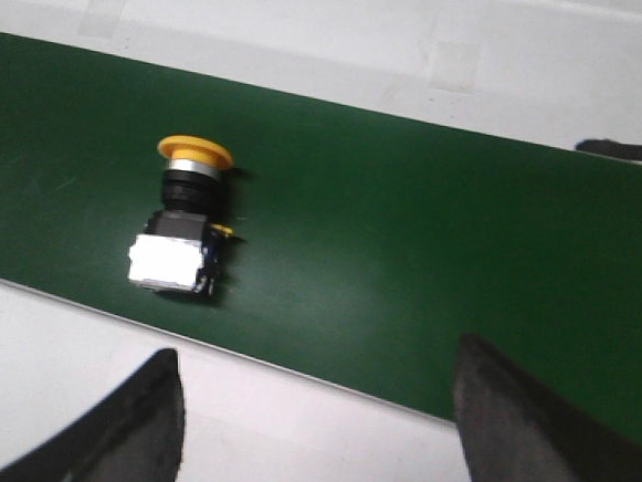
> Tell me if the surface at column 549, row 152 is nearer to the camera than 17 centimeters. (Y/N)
N
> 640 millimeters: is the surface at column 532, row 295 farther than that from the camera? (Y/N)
N
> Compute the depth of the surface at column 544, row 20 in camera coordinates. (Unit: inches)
roughly 15.8 inches
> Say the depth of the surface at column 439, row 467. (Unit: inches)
roughly 12.4 inches
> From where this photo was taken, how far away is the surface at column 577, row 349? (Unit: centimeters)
roughly 26.1 centimeters
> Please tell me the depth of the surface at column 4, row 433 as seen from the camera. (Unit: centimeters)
roughly 33.6 centimeters
